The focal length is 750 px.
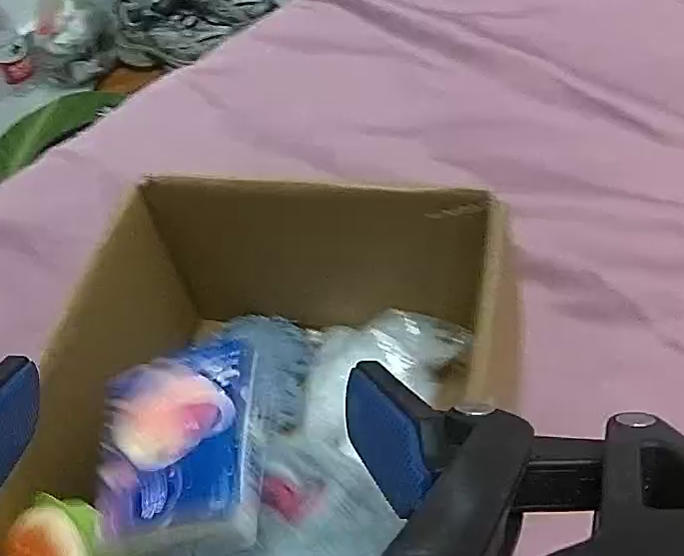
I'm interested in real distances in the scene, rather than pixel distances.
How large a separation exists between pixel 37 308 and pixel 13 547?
0.173 metres

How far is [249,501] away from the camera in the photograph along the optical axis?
8.35 inches

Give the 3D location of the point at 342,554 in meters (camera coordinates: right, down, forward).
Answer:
(0.002, 0.078, 0.203)

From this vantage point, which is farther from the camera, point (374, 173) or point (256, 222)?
point (374, 173)

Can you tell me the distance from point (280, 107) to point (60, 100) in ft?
2.876

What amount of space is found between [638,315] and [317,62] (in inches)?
9.97

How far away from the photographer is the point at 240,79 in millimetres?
452

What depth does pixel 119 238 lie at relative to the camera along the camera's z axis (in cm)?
27.5

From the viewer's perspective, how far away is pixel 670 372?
288 millimetres

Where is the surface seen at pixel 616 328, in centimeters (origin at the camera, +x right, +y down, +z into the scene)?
(11.9, 2.3, 30.7)

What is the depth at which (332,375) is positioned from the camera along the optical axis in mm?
279

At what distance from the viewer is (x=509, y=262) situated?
258 mm

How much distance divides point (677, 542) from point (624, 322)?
256 mm

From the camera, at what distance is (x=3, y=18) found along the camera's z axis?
1.097 meters

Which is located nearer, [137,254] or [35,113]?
[137,254]

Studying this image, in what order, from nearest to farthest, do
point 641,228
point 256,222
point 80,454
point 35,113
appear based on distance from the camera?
point 80,454 < point 256,222 < point 641,228 < point 35,113

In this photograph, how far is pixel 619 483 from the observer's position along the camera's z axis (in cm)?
8.1
